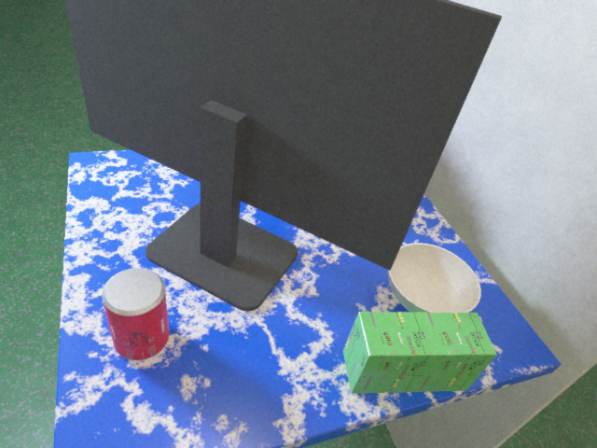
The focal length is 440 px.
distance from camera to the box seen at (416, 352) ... 22 inches
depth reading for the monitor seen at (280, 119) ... 21 inches
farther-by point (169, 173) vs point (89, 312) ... 10 inches
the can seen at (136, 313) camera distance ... 20 inches
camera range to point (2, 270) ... 63 inches
